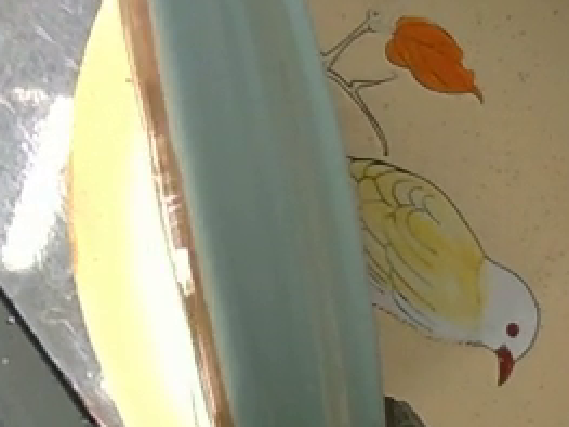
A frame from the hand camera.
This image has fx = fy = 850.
Pixel <213, 185> is at a depth of 81 mm.
For pixel <1, 397> versus pixel <416, 76>, the deeper object is pixel <1, 397>.
Measured from the camera, pixel <247, 226> is 84 mm away.
Judging by eye, pixel <254, 356> is 84 mm from the camera.
The distance from the camera to pixel <239, 389> comes out to 83 mm.
